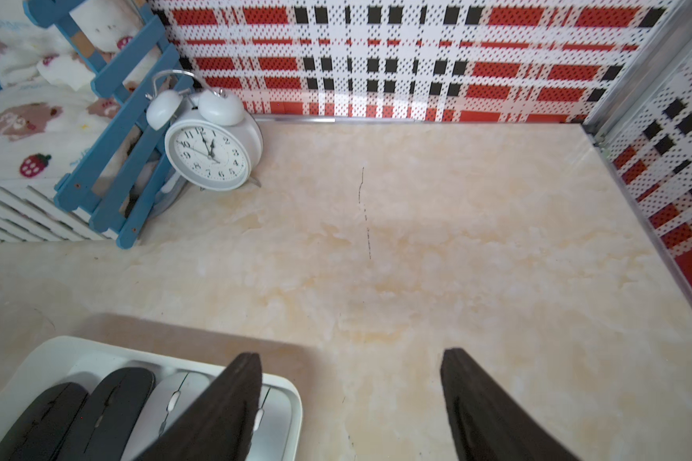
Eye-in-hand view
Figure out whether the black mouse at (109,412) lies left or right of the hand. Confirmed: left.
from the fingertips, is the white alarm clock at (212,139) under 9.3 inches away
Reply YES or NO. NO
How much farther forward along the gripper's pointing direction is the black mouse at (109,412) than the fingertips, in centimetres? Still 7 centimetres.
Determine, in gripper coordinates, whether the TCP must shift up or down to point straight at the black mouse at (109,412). Shift down.
